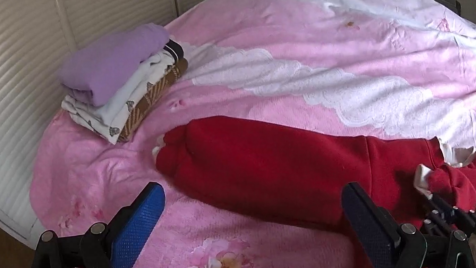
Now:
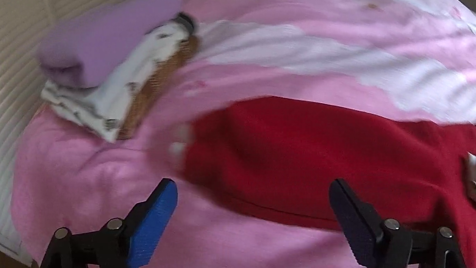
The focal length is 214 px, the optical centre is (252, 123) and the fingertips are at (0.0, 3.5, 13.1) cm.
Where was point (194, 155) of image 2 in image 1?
[162, 156]
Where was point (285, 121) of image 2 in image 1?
[227, 135]
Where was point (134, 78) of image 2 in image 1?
[131, 97]
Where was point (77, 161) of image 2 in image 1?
[89, 157]
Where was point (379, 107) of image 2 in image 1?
[323, 124]
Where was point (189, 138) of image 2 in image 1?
[162, 144]
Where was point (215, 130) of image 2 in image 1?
[179, 140]
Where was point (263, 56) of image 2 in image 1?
[233, 78]
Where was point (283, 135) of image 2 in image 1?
[223, 145]
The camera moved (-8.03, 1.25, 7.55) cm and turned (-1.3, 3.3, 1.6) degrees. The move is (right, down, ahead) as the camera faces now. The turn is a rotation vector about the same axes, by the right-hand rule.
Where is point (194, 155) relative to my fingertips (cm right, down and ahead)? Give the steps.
In image 1: (162, 156)
Lens distortion: too large to triangulate
Depth by eye: about 18.9 cm
Right of the camera: about -5.3 cm
Down from the camera: about 3.0 cm
Offset = (right, down, depth) - fingertips = (-5.3, 3.0, 18.9) - (0.0, 3.5, 13.1) = (-5.3, -0.5, 5.8) cm
If I closed now, would that point be between the fingertips? no
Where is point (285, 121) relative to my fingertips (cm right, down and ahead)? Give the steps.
In image 1: (227, 135)
Lens distortion: small
Without the rotation = (227, 135) rotated by (1.3, -3.3, -1.6) degrees = (215, 131)
Shift in x = 215 - 285 = -70 px
Pixels from centre = 215 - 252 = -37 px
Depth = (focal length * move right - pixels from centre * move ahead) / shift = (214 * (-8.03) - (-37) * 7.55) / (-70) = (-1718.42 - (-279.35)) / (-70) = -1439.07 / (-70) = 20.6 cm
Right of the camera = (x - centre x) * depth / focal length = (285 - 252) * 20.6 / 214 = 3.2 cm
Down from the camera = (y - centre y) * depth / focal length = (121 - 123) * 20.6 / 214 = -0.2 cm
Offset = (right, down, depth) - fingertips = (3.2, -0.2, 20.6) - (0.0, 3.5, 13.1) = (3.2, -3.7, 7.5) cm
If I closed now, would that point be between the fingertips? no
